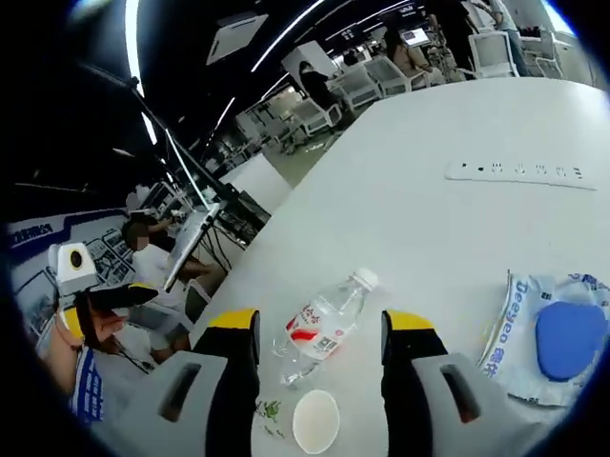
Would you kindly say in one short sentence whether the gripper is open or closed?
The gripper is open, with a gap between its two fingers.

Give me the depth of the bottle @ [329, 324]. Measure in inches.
around 7.3 inches

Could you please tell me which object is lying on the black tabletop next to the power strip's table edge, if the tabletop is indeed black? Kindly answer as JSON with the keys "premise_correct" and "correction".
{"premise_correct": false, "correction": "The tabletop is white, not black."}

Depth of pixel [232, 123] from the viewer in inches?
around 178.3 inches

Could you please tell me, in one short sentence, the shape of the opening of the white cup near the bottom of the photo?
The opening of the cup is round.

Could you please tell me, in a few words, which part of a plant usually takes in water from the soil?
The roots

